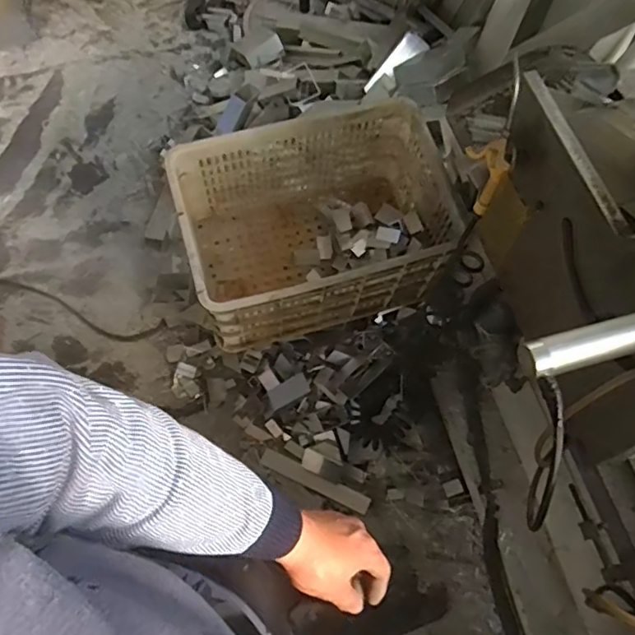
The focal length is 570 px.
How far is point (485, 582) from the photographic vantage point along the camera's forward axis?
1.197 metres

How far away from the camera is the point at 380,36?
1.599 meters

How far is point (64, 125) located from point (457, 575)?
160.4 centimetres

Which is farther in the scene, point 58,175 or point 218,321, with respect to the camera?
point 58,175

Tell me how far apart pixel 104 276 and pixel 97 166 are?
370 mm

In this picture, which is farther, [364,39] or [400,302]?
[364,39]

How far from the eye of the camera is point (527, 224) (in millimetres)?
789

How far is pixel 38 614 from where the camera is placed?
186 millimetres

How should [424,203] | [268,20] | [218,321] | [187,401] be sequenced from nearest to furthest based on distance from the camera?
[218,321], [424,203], [187,401], [268,20]

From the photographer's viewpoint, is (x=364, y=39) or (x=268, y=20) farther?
(x=268, y=20)

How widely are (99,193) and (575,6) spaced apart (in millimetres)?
1326

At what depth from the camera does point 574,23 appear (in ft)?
4.369

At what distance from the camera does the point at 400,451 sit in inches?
51.14

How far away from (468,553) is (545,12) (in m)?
1.299

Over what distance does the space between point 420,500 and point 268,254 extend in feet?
2.102

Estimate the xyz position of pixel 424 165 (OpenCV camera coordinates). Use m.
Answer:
(0.210, -0.299, 1.126)

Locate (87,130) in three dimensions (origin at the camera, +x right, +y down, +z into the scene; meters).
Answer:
(-0.683, -0.556, 1.701)

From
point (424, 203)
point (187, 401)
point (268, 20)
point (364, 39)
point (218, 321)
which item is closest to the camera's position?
point (218, 321)

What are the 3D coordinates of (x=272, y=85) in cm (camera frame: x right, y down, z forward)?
(-12.0, -61.9, 153.1)

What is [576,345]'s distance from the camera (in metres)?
0.531

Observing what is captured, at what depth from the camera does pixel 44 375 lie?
293 millimetres

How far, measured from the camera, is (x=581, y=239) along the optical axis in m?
0.675

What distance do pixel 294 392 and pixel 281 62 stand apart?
975 mm
